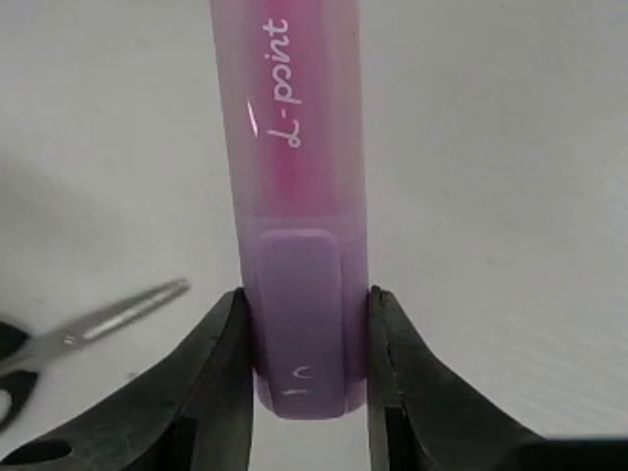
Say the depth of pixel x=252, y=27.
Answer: The camera is 11.6 centimetres from pixel x=252, y=27.
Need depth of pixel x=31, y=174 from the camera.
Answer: The camera is 41.3 centimetres from pixel x=31, y=174.
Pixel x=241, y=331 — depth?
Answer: The camera is 12.4 centimetres from pixel x=241, y=331.
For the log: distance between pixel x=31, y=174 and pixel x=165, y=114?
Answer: I get 8.7 centimetres.
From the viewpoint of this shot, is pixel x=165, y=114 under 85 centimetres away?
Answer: Yes.
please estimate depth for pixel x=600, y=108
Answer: Roughly 31.1 centimetres.
